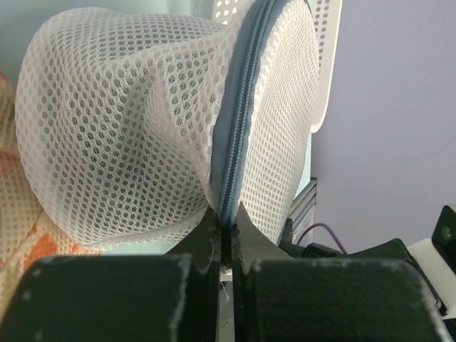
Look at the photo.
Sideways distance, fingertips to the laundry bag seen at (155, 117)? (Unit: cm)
2.9 cm to the left

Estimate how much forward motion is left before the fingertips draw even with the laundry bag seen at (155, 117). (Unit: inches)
0.4 in

